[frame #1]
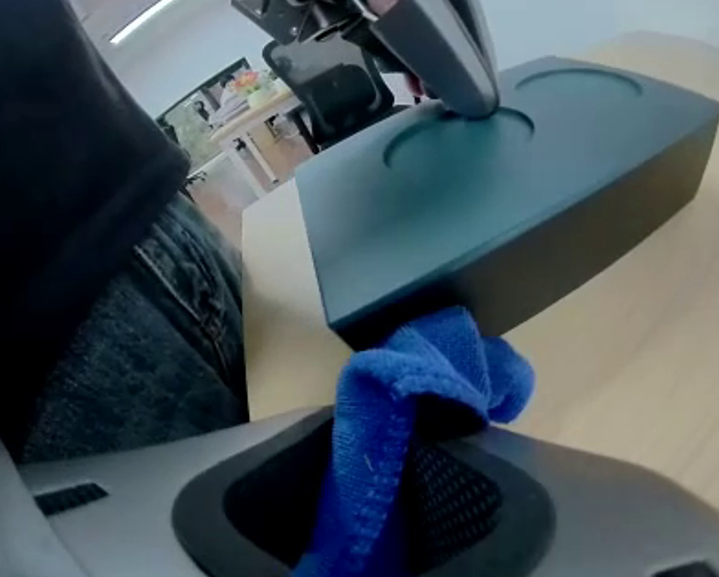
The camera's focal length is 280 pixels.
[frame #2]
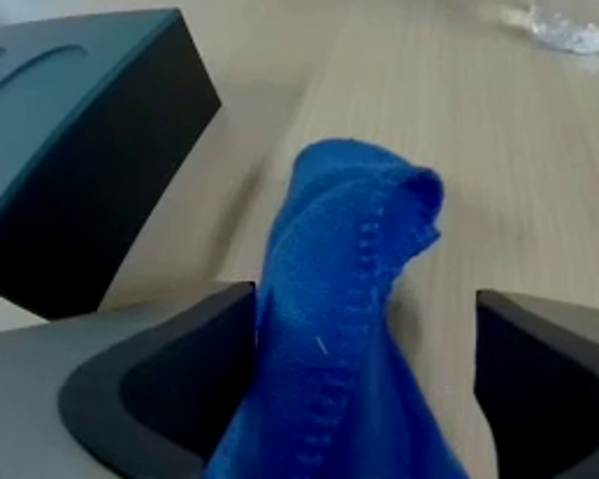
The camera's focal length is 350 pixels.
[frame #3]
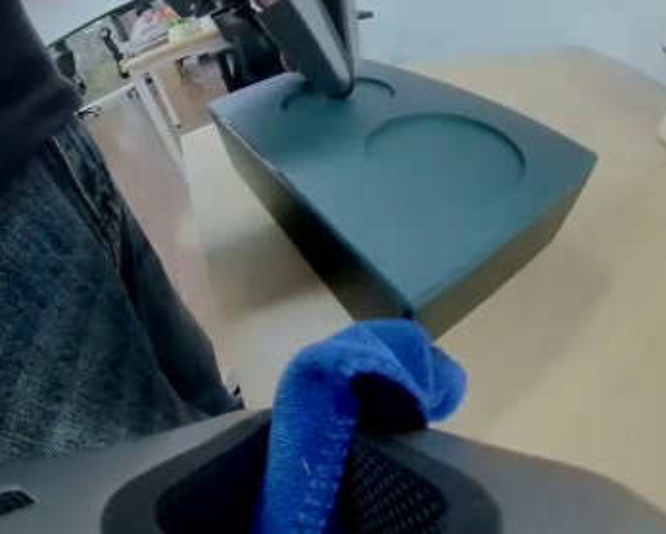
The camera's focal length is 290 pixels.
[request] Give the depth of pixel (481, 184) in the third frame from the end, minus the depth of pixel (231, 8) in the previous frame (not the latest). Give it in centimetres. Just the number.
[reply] -18.8
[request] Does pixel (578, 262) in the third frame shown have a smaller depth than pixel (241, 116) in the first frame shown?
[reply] yes
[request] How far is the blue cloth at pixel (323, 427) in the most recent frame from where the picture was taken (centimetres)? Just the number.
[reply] 8.2
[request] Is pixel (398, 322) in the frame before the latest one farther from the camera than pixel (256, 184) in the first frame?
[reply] no
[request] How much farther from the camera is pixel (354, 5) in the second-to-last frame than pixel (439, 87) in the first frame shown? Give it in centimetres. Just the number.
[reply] 11.6
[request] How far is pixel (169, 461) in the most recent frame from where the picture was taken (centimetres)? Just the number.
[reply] 5.7
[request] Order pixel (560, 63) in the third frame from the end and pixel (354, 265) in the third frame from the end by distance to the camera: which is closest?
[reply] pixel (354, 265) in the third frame from the end
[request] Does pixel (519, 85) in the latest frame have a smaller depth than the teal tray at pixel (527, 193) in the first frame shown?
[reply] no
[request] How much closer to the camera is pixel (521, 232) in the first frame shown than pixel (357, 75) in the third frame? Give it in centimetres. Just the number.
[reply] 12.7
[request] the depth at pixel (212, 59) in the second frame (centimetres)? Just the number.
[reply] 24.2
